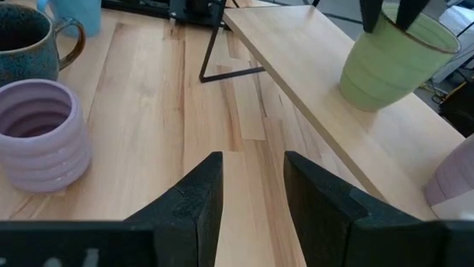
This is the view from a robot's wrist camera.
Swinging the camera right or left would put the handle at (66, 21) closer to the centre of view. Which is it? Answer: left
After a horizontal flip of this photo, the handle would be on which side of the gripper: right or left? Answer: right
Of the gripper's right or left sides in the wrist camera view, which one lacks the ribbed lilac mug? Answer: right
